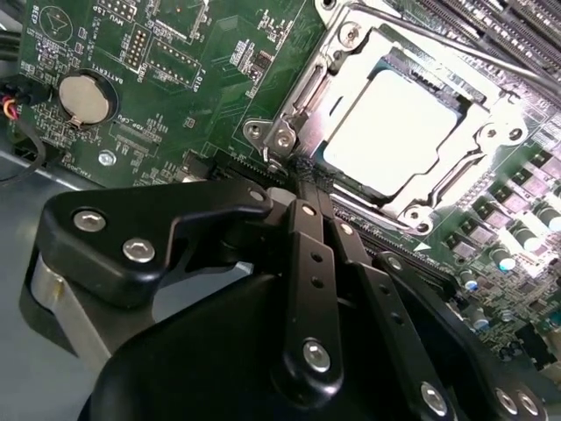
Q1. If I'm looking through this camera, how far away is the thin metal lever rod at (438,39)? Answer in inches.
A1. It's roughly 4.9 in from the lens.

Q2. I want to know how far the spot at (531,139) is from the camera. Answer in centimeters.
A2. It's about 14.5 cm away.

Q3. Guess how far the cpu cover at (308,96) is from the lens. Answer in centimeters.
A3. I'd say 13.4 cm.

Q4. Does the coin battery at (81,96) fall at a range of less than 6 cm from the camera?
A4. no

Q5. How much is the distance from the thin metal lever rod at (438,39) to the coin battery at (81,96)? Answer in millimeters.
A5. Close to 139 mm.

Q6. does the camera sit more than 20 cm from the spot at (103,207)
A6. no

